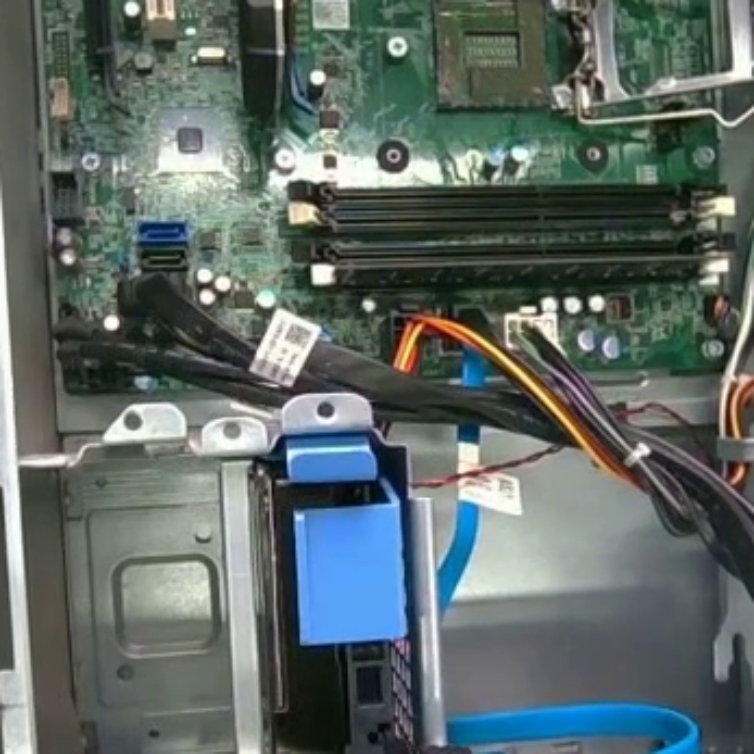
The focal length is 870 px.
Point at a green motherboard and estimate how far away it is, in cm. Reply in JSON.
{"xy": [426, 44], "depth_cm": 31.0}
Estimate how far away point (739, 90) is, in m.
0.310
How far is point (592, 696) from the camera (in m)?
0.341
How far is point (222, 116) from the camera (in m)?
0.302
